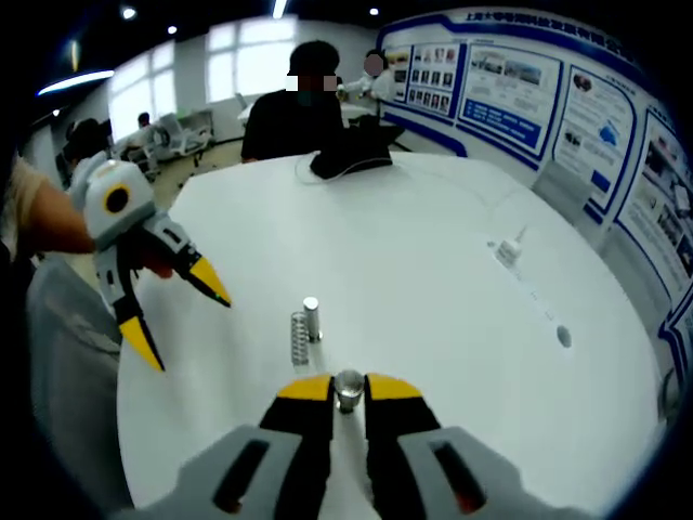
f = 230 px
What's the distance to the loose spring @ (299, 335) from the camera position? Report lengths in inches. 8.3 inches
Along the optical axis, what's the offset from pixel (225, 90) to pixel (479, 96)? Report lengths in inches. -44.0 inches
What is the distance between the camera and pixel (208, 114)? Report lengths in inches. 115.4 inches
